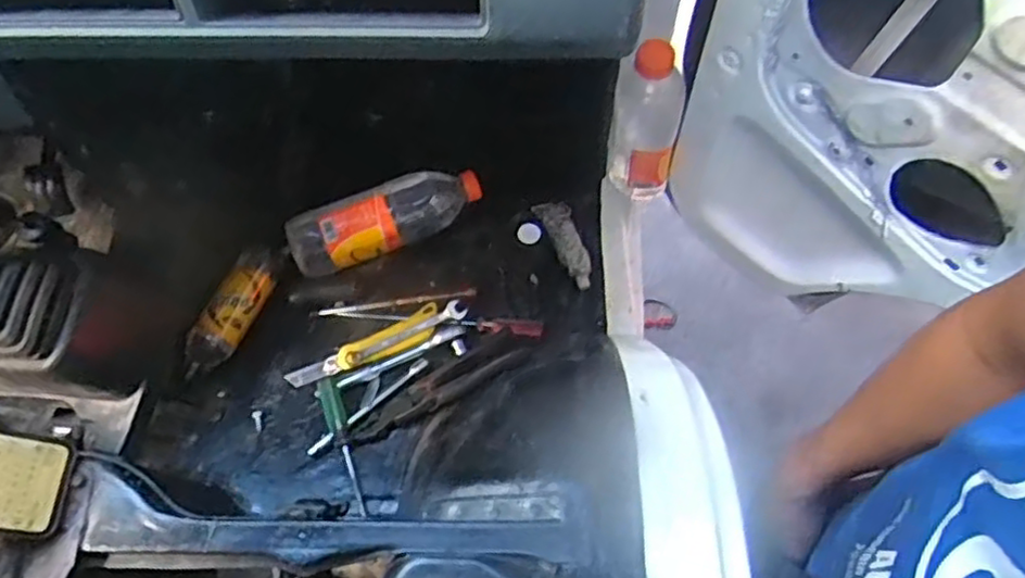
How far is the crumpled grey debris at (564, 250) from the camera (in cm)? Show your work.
Edge pixels: (541, 203), (589, 288)
Physical span parallel to the image plane ≈ 12.6 cm
Span in the image = √((589 − 541)² + (288 − 203)²) = 98 px
Focal length ≈ 730 px
Depth = focal length × physical span ÷ span in the image = 730 × 12.6 ÷ 98 = 93.9 cm
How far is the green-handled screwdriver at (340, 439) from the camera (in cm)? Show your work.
Edge pixels: (323, 378), (367, 517)
Physical span parallel to the image plane ≈ 16.6 cm
Span in the image = √((367 − 323)² + (517 − 378)²) = 146 px
Depth = focal length × physical span ÷ span in the image = 730 × 16.6 ÷ 146 = 83.0 cm
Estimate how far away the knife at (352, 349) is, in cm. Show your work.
Edge pixels: (291, 385), (438, 311)
Physical span parallel to the image plane ≈ 20.0 cm
Span in the image = √((438 − 291)² + (385 − 311)²) = 165 px
Depth = focal length × physical span ÷ span in the image = 730 × 20.0 ÷ 165 = 88.5 cm
